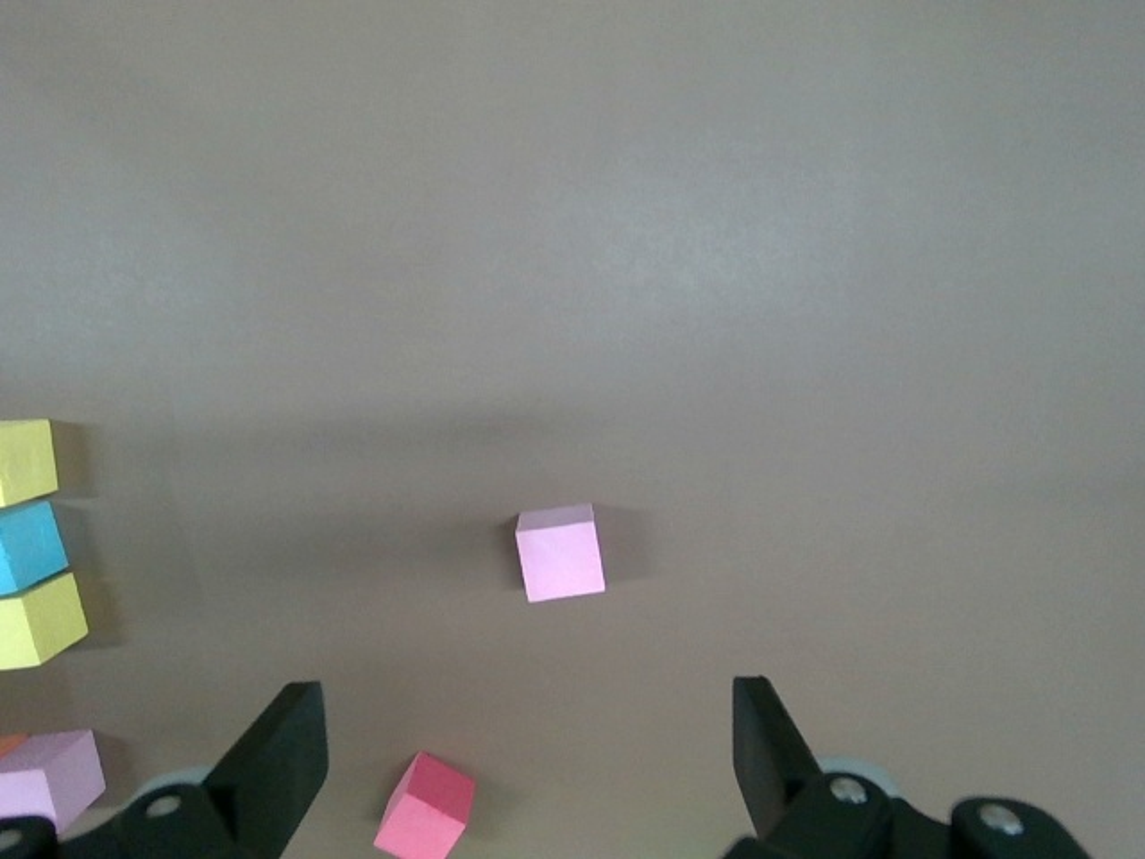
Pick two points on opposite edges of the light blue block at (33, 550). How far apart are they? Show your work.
Physical size ≈ 6.9 cm
Opposite edges: (33, 501), (33, 584)
Size in the image = 584 − 501 = 83 px
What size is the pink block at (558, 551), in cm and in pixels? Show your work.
Physical size ≈ 7.5 cm
Opposite edges: (552, 508), (566, 596)
Size in the image = √((566 − 552)² + (596 − 508)²) = 89 px
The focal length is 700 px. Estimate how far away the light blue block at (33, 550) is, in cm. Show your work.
Depth = focal length × physical size / size in the image = 700 × 6.9 / 83 = 58.2 cm
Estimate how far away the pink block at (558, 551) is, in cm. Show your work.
Depth = focal length × physical size / size in the image = 700 × 7.5 / 89 = 59.0 cm
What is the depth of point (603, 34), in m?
0.545
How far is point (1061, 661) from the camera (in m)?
0.623
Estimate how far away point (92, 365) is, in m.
0.587
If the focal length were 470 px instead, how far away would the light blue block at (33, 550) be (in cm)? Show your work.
Depth = focal length × physical size / size in the image = 470 × 6.9 / 83 = 39.1 cm
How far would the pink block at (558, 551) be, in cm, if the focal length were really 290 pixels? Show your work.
Depth = focal length × physical size / size in the image = 290 × 7.5 / 89 = 24.4 cm
